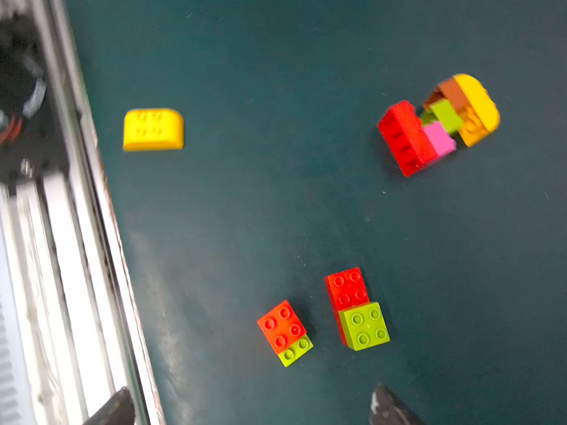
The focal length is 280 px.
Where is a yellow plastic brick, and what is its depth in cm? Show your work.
Pixel: (153, 126)
Edge pixels: (124, 130), (183, 129)
Size in the image = √((183 - 124)² + (130 - 129)²) = 59 px
True size ≈ 6.3 cm
Depth = focal length · true size / size in the image = 280 · 6.3 / 59 = 29.9 cm
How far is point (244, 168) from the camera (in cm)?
31.5
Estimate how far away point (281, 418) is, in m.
0.273
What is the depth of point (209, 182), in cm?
31.2
